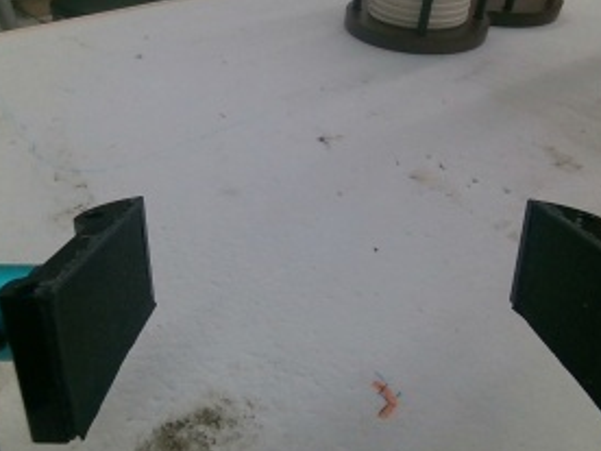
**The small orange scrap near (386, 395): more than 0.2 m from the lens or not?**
no

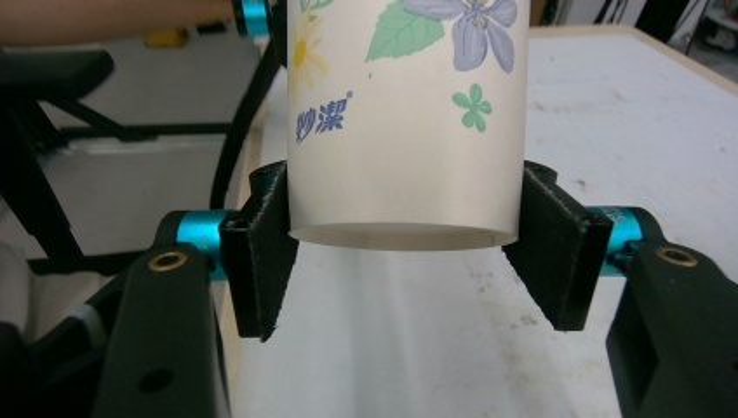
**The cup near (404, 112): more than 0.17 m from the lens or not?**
no

